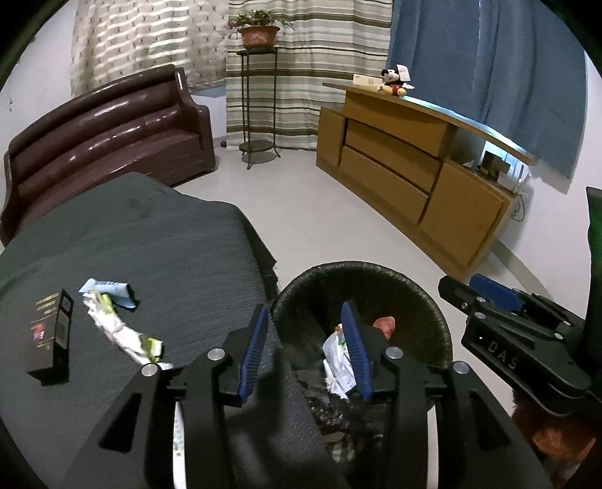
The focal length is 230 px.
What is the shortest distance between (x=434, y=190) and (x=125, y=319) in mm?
1092

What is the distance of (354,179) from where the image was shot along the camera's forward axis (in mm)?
1383

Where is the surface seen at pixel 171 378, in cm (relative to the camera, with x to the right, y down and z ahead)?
(-4.8, 4.6, 6.5)

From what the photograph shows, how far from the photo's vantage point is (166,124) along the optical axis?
1.413 meters

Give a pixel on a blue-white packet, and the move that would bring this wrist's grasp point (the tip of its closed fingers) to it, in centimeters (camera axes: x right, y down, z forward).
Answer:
(113, 292), offset (-15.9, -0.3, 1.1)

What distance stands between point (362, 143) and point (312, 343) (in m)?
1.174

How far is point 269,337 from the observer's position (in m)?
0.150

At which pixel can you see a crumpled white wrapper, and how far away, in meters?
(120, 333), 0.120 meters

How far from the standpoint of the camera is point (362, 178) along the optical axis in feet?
4.245

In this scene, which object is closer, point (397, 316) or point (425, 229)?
point (397, 316)

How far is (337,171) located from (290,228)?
619 millimetres

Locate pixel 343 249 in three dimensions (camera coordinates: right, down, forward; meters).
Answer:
(0.183, -0.020, 1.083)

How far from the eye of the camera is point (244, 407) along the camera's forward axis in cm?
11.2

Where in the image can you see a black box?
(53,335)

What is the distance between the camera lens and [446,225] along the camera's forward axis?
0.891 metres

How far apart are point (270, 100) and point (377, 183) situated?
1.165m

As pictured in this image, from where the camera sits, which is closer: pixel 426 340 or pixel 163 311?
pixel 163 311

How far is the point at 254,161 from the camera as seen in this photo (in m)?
1.731

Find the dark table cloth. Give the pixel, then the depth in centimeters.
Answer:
[169,245], 20.7 centimeters

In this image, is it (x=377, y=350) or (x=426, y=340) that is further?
(x=426, y=340)

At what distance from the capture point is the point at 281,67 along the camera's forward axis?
1430mm
